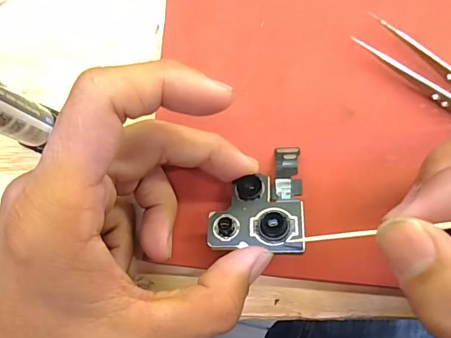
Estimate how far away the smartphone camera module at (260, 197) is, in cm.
16.8
